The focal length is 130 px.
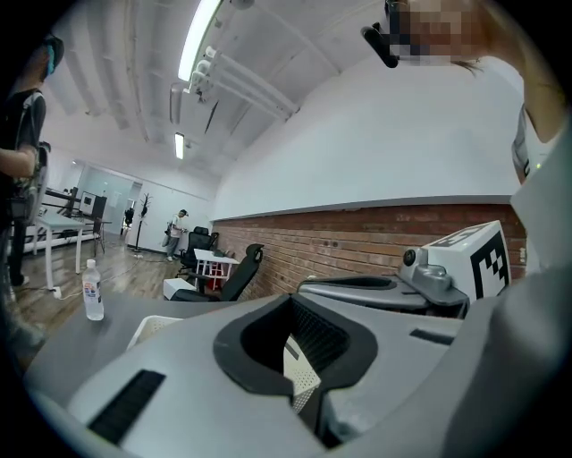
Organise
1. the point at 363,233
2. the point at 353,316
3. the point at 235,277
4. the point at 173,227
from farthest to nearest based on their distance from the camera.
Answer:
the point at 173,227 → the point at 235,277 → the point at 363,233 → the point at 353,316

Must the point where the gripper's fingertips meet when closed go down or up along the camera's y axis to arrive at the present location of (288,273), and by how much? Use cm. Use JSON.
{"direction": "down", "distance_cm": 34.2}

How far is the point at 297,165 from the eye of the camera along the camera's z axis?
116.4 centimetres

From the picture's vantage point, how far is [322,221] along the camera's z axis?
989 mm

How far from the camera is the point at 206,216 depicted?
4.311 meters

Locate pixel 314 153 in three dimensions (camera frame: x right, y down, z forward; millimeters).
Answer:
(221, -614, 1028)

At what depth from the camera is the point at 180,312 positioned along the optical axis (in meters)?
0.438

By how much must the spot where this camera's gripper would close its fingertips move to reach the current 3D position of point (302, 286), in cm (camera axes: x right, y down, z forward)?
(0.6, 0.3, 1.1)

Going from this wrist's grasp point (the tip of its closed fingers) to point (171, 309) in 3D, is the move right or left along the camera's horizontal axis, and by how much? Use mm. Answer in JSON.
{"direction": "left", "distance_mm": 518}

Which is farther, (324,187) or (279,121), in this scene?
(279,121)

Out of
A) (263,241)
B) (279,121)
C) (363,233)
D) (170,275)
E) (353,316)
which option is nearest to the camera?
(353,316)

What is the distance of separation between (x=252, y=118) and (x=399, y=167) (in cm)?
252.6

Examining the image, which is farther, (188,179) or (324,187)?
(188,179)

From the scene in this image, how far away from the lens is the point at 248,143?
271.3cm

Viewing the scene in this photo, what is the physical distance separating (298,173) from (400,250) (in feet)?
3.088

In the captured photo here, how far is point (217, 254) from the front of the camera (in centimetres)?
197.9

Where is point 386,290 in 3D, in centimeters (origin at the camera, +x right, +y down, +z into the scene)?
(8.3, 5.3, 9.2)

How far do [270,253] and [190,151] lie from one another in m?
4.167

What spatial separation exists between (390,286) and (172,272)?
3.663m

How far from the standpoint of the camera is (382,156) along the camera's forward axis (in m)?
0.598

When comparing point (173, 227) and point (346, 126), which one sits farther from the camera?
point (173, 227)

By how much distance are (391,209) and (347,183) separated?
0.295 metres

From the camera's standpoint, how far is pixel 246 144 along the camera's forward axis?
2.752 meters

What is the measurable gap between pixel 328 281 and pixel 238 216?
206.7cm

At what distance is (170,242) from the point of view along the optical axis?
11.104 feet

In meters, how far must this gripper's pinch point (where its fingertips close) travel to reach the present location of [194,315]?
0.639

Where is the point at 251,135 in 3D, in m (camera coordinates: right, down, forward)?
(-0.744, -1.911, 2.446)
